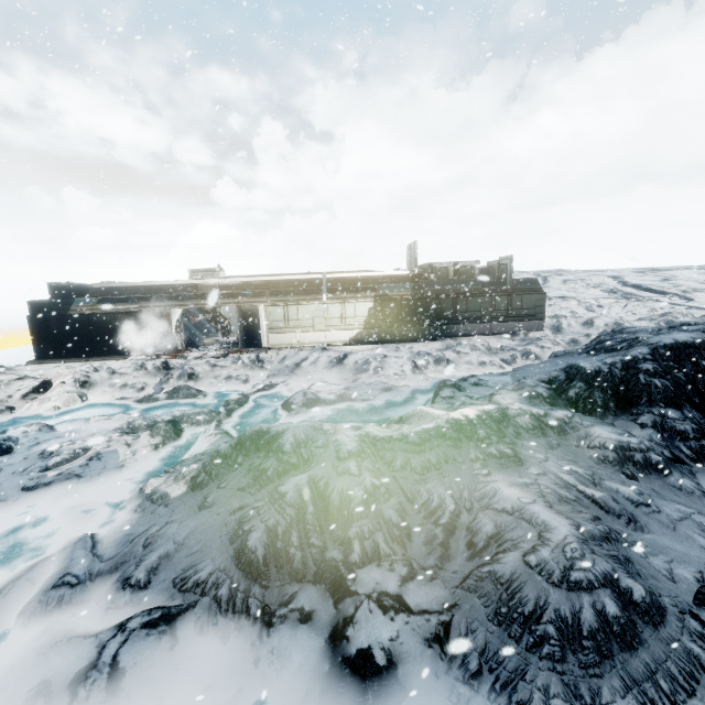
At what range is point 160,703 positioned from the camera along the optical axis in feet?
13.9

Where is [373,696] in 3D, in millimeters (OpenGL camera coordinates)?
(249, -3998, -4094)

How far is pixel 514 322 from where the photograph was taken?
75.6ft

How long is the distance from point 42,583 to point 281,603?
4.30 meters

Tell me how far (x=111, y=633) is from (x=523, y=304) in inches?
949

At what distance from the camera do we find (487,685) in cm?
411

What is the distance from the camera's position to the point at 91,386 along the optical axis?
17125 mm

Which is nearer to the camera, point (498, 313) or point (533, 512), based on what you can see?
point (533, 512)

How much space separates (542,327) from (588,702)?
22497 mm

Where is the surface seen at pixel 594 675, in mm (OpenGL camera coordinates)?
(2701, -3611, -3938)

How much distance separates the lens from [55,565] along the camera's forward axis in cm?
635

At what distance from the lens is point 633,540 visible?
19.2 feet

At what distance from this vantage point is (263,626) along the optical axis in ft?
16.2

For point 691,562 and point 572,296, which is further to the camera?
point 572,296

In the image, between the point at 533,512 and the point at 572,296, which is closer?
the point at 533,512

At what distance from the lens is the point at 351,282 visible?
960 inches

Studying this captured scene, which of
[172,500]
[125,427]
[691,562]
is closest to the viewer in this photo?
[691,562]

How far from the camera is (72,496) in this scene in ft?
28.2

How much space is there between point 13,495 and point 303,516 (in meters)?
7.83

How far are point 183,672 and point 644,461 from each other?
9.49m

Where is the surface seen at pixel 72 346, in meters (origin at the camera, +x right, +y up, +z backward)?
(-17.40, 0.38, -21.88)

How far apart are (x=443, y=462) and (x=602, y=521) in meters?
2.79

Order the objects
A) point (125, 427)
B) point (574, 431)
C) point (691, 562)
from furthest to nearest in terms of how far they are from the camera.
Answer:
point (125, 427), point (574, 431), point (691, 562)
